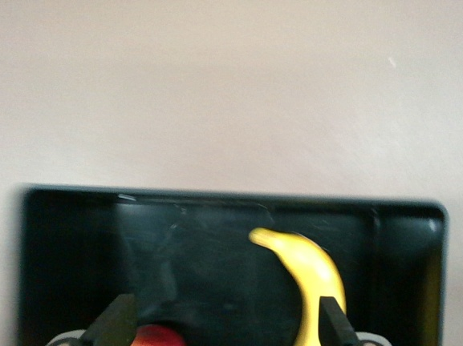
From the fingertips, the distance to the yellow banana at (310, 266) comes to 6 inches.
